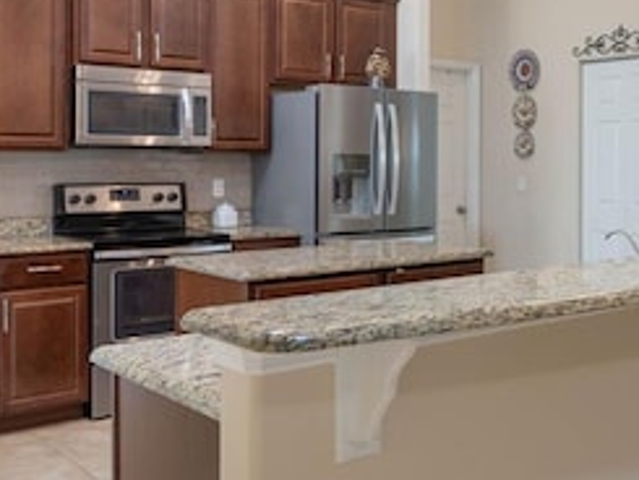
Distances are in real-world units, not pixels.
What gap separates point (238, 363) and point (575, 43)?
5.19 m

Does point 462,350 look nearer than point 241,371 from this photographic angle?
No

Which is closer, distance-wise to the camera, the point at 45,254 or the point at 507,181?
the point at 45,254

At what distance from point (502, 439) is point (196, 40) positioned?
374 cm

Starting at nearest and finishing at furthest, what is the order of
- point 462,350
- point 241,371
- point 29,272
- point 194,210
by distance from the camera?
point 241,371, point 462,350, point 29,272, point 194,210

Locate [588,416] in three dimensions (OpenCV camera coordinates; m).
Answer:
(0.55, 0.35, 1.79)

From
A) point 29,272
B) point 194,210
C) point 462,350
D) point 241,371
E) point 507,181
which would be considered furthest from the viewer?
point 507,181

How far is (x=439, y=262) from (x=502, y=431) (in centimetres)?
194

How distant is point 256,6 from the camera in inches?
204

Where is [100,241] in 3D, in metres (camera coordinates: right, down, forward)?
(-1.07, -0.01, 4.66)

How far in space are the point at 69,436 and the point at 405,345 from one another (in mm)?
3277

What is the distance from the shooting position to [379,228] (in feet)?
17.1

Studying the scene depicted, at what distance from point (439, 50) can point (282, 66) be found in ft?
5.35

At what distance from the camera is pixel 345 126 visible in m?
5.03

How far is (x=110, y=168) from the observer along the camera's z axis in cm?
515

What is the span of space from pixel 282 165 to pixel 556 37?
2.27m

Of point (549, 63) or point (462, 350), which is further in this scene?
point (549, 63)

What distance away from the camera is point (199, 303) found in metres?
3.33

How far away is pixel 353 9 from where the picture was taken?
18.1 feet

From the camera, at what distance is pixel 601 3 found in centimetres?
573

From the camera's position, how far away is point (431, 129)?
540 centimetres

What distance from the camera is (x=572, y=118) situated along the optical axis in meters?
5.98

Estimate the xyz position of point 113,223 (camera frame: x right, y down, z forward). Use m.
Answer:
(-1.11, -0.11, 5.09)
